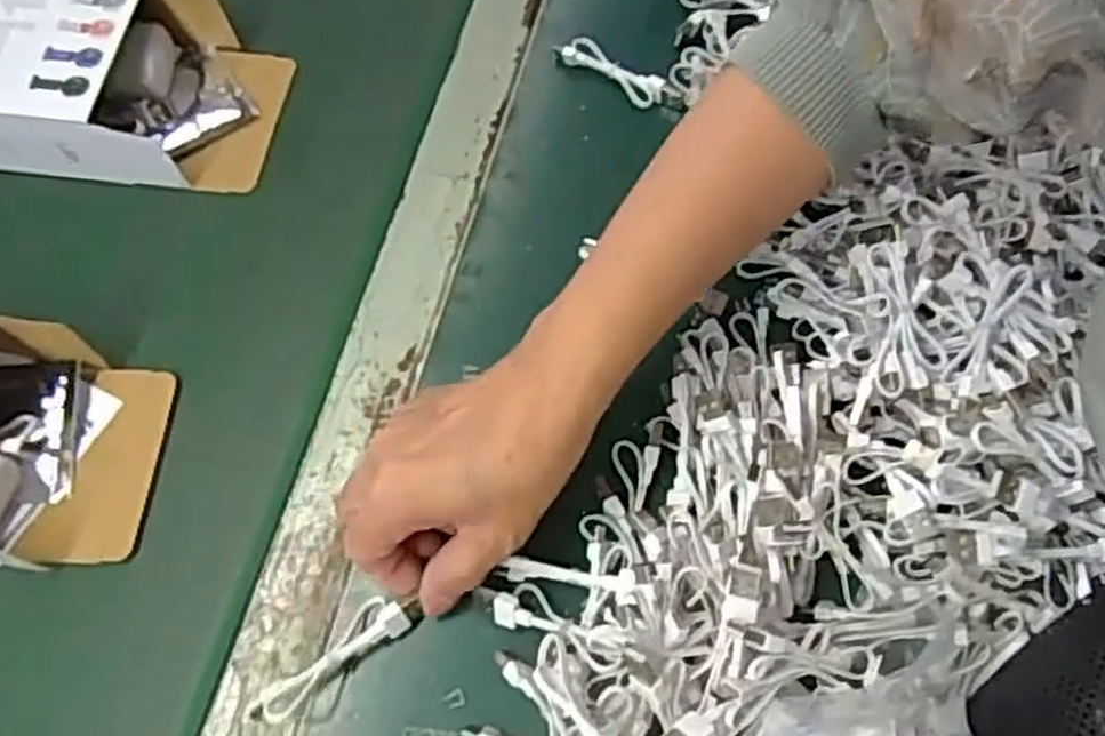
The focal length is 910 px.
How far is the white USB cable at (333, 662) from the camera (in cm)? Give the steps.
Endpoints: (254, 720), (419, 602)
Real size ≈ 8.6 cm
Apparent size = √((419 - 254)² + (720 - 602)²) = 203 px
Distance from the camera = focal length × real size / apparent size = 910 × 8.6 / 203 = 38.6 cm
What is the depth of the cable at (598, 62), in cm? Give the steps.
Endpoints: (560, 46), (679, 108)
Real size ≈ 7.7 cm
Apparent size = √((679 - 560)² + (108 - 46)²) = 134 px
Distance from the camera = focal length × real size / apparent size = 910 × 7.7 / 134 = 52.3 cm
